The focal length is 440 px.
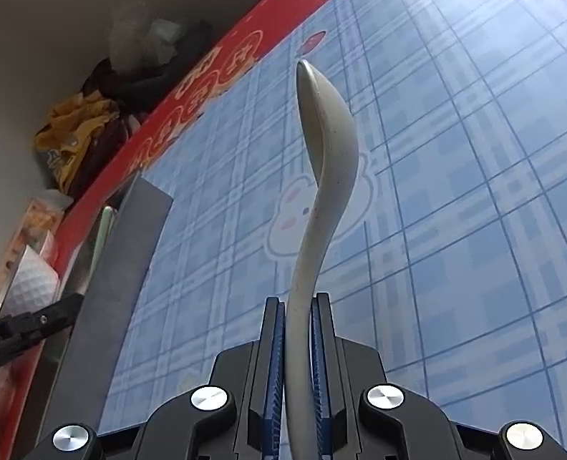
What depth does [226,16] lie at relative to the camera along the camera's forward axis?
4.006ft

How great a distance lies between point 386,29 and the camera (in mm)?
238

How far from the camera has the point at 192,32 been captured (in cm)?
111.1

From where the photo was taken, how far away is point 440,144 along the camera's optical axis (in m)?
0.161

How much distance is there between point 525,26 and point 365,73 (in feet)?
0.322

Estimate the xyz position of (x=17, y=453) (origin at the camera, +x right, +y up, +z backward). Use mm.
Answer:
(-219, -186, -282)

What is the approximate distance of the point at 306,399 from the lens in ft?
0.340

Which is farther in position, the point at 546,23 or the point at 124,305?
the point at 124,305

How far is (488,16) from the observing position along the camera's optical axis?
172 millimetres

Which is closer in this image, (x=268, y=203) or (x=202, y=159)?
(x=268, y=203)

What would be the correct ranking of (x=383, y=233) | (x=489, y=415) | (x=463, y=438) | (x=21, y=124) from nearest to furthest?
(x=463, y=438) < (x=489, y=415) < (x=383, y=233) < (x=21, y=124)

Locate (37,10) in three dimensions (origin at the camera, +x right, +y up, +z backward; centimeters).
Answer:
(-84.0, 72.9, -119.4)

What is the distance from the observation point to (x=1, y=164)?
39.82 inches

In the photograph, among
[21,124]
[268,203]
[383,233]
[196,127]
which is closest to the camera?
[383,233]

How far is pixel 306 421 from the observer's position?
103 mm

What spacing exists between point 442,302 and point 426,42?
0.456 feet

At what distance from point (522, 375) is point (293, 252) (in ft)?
0.396

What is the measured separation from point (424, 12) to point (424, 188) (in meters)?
0.123

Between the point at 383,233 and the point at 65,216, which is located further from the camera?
the point at 65,216

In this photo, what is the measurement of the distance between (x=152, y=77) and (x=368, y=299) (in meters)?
1.099

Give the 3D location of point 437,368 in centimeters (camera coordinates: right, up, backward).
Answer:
(4.4, -4.0, -11.8)

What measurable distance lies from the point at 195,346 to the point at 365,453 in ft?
0.541

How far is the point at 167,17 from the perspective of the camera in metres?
1.226
